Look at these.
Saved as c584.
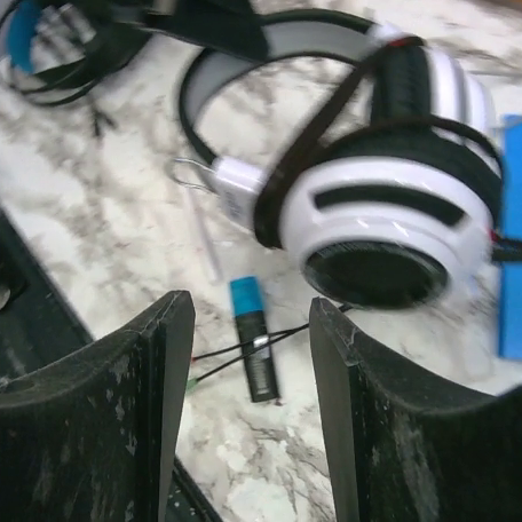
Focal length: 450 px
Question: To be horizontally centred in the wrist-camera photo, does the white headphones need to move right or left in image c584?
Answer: left

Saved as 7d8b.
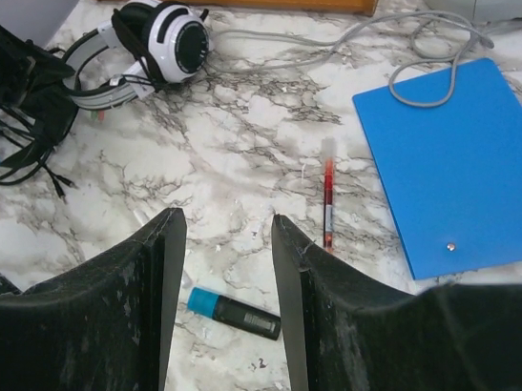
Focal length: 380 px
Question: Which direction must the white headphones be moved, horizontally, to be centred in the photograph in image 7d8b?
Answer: right

